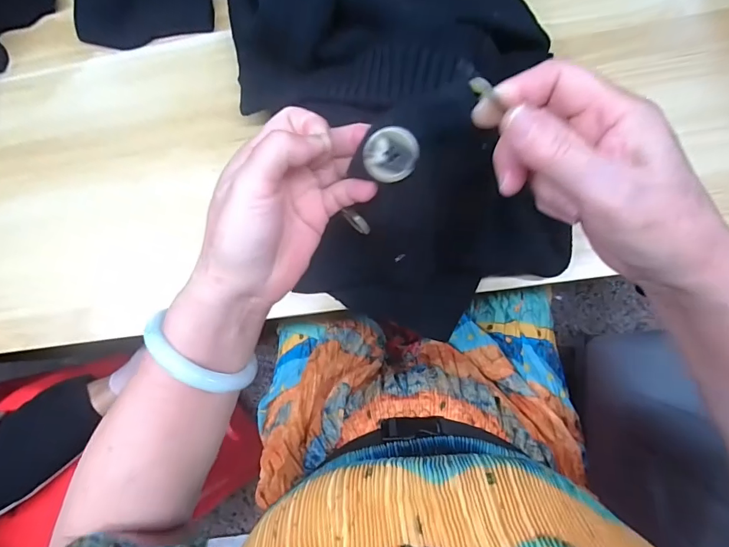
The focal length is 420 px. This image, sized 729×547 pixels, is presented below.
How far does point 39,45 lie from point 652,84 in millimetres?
648

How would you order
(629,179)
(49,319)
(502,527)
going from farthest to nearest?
(49,319), (502,527), (629,179)

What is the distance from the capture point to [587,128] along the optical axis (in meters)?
0.183

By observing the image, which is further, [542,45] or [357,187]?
[542,45]

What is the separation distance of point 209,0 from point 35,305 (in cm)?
37.4

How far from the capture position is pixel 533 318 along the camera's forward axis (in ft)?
1.768

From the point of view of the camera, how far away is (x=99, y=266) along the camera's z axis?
46.1 cm

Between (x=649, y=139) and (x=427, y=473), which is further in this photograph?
(x=427, y=473)

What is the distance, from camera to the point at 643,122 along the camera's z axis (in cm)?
17.0

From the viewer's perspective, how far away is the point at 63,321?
0.447m

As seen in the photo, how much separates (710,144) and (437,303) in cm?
28.6

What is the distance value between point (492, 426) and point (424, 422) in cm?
6.9

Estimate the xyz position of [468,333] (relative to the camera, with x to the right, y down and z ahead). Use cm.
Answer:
(13.4, 7.8, 54.5)

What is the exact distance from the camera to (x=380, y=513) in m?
0.218

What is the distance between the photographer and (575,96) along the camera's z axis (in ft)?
0.596

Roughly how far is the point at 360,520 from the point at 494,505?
0.069m

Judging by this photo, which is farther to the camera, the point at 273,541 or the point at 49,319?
the point at 49,319

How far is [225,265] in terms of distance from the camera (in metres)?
0.212

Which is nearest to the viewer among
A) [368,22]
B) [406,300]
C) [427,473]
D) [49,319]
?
[427,473]

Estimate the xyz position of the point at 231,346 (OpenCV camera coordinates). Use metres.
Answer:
(-0.077, 0.043, 0.245)

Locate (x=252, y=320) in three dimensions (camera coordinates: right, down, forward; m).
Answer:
(-0.065, 0.028, 0.245)

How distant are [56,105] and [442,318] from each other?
0.488 meters

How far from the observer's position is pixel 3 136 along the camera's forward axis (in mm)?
478
